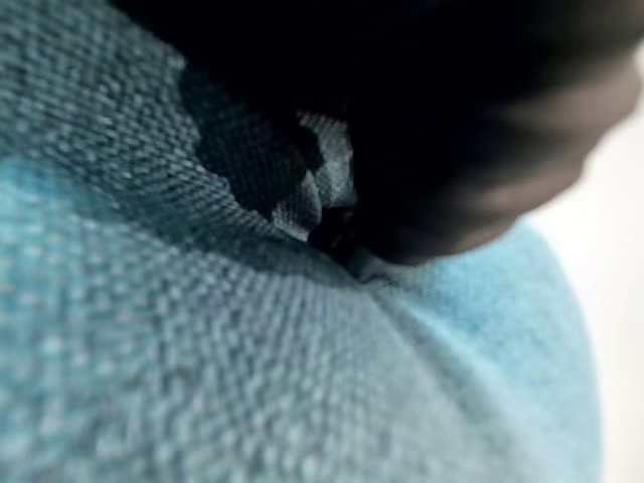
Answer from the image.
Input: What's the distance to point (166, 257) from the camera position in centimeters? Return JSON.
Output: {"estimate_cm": 6.5}
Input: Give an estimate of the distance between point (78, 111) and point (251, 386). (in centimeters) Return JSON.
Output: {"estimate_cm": 6.9}
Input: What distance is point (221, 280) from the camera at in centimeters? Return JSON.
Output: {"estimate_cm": 7.0}
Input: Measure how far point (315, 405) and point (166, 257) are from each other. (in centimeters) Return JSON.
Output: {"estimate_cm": 4.3}
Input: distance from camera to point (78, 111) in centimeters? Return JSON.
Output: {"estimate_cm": 6.8}
